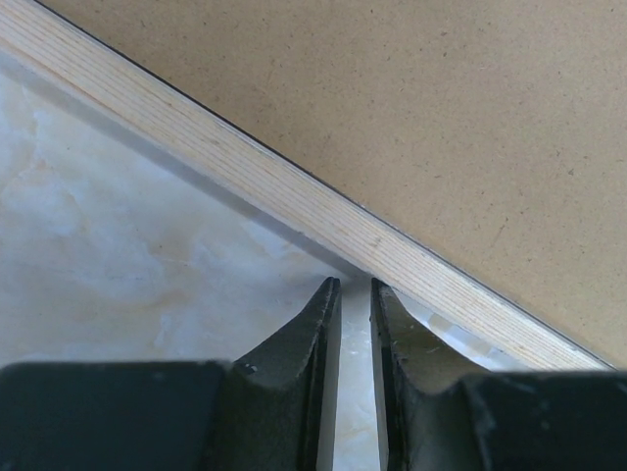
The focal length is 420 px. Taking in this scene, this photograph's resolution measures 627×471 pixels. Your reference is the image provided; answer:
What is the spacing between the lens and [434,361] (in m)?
0.08

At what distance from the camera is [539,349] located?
14.6cm

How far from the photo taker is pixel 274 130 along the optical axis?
133mm

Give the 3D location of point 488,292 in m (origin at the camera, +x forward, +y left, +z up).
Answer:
(0.144, -0.062, -0.020)

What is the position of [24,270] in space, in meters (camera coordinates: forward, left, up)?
(0.150, 0.095, -0.012)

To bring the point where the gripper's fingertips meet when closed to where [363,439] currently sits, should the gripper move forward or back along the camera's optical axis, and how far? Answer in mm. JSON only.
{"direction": "forward", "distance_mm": 22}

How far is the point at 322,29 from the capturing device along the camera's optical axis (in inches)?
4.89

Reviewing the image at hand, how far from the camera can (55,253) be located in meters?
0.15

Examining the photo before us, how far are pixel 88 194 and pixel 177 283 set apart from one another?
0.04 meters

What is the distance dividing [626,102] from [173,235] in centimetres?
15.7

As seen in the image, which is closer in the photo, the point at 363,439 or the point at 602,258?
the point at 602,258

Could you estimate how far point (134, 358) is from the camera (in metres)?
0.16

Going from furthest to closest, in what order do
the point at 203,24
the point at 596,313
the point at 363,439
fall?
the point at 363,439
the point at 596,313
the point at 203,24

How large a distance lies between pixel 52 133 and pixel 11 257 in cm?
4.4

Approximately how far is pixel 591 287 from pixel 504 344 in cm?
3.9

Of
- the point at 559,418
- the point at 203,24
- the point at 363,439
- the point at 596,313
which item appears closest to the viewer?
the point at 559,418

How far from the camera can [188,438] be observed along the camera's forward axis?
0.03 metres

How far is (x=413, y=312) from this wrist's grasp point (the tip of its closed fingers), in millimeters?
22

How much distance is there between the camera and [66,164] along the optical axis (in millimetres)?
141

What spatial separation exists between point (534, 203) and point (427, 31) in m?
0.07

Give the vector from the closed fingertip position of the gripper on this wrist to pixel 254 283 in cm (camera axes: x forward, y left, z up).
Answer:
(0.4, 3.6, 0.3)

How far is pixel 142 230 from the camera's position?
147 millimetres

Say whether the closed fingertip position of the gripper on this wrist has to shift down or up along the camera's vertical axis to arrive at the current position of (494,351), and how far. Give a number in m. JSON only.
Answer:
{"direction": "down", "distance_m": 0.024}

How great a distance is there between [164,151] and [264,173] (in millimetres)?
33

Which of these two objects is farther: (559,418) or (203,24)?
(203,24)

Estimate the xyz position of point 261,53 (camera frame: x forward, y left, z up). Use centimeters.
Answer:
(12.7, 1.5, 5.4)

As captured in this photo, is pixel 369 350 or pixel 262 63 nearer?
pixel 262 63
